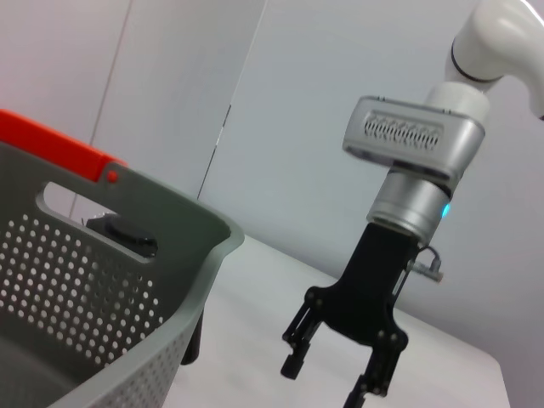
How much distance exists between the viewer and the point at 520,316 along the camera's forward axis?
0.857m

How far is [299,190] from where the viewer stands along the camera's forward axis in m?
0.924

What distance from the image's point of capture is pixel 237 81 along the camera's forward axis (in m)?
0.919

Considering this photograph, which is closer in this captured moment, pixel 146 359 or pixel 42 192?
pixel 146 359

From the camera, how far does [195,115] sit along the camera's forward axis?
2.703ft

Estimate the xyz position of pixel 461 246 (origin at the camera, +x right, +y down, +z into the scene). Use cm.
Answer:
(32.4, 6.6, 86.3)

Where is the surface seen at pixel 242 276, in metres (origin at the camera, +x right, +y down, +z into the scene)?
(-0.035, 0.104, 0.776)

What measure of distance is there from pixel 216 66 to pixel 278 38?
0.424ft

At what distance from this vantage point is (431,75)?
82.3 centimetres

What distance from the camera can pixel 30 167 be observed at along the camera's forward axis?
418mm

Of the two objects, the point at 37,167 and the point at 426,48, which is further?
the point at 426,48

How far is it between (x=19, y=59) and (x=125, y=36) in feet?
0.490

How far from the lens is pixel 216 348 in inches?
22.42

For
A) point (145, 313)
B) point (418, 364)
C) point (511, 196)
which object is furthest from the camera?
point (511, 196)

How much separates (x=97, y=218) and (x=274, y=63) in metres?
0.509

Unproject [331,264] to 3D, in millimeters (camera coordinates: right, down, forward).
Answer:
(119, 104, 939)

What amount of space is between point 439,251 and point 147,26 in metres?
0.579

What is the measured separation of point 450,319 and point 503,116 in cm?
34.6

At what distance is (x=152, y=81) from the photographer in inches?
26.38

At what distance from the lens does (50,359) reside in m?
0.436

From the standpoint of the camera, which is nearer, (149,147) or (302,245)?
(149,147)

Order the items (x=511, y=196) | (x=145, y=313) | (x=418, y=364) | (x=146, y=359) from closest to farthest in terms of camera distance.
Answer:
(x=146, y=359)
(x=145, y=313)
(x=418, y=364)
(x=511, y=196)

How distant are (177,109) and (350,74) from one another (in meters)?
0.295
